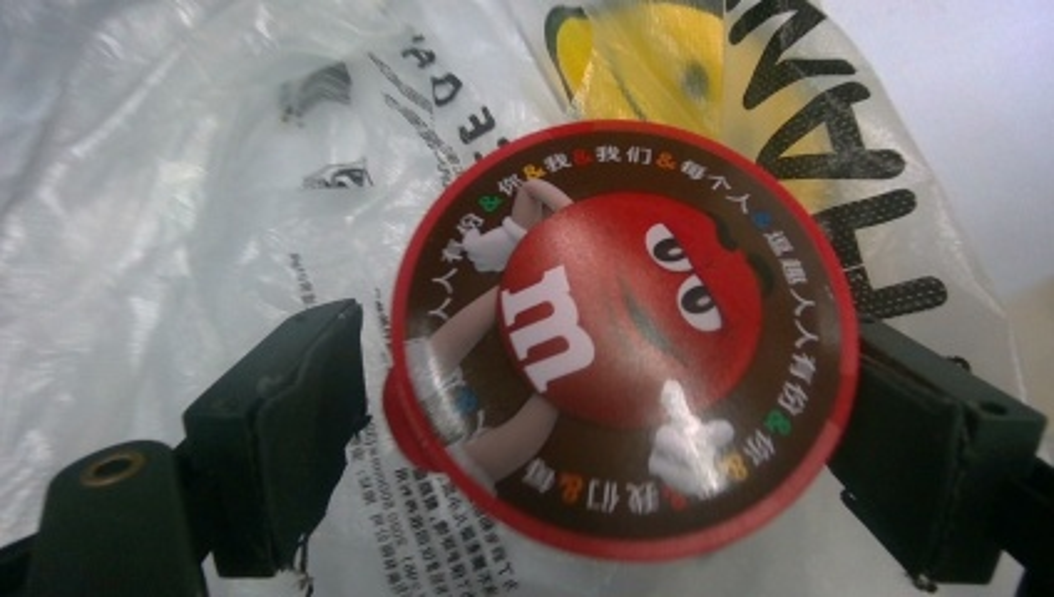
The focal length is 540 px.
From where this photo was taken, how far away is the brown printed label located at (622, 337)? Approximately 2.8 in.
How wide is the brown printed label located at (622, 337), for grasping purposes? Approximately 2.3 in.
